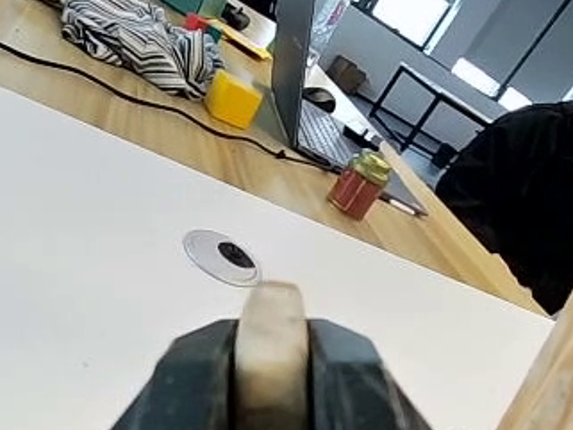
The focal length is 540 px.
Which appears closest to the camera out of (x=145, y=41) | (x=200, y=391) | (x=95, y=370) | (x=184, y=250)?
(x=200, y=391)

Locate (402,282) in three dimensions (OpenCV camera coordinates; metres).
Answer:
(0.113, 0.067, 0.530)

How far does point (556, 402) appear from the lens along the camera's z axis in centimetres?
21.9

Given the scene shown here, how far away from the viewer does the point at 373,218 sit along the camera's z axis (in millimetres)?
706

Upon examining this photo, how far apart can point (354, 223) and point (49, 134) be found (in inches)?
14.61

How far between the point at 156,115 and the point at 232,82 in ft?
0.43

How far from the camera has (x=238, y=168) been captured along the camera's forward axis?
0.58 m

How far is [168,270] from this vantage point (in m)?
0.33

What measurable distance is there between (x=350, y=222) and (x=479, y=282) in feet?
0.69

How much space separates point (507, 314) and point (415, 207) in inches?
9.78

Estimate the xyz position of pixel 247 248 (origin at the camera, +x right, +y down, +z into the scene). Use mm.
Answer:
(-30, 27, 412)

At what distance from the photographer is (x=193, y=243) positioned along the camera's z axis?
0.37 metres

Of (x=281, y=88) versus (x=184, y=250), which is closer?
(x=184, y=250)

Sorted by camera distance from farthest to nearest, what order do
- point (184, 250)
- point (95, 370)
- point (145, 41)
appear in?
point (145, 41)
point (184, 250)
point (95, 370)

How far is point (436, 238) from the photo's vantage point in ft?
2.60

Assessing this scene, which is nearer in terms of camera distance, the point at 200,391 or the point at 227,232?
the point at 200,391

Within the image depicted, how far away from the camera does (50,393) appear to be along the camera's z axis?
8.25 inches

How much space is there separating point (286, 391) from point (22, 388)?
171mm

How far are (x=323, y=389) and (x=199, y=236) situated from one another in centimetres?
32.3

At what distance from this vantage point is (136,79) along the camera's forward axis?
0.66 meters

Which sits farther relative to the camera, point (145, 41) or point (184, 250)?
point (145, 41)

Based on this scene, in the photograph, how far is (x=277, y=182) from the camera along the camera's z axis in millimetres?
615

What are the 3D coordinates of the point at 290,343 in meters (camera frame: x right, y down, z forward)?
(0.001, 0.020, 0.082)
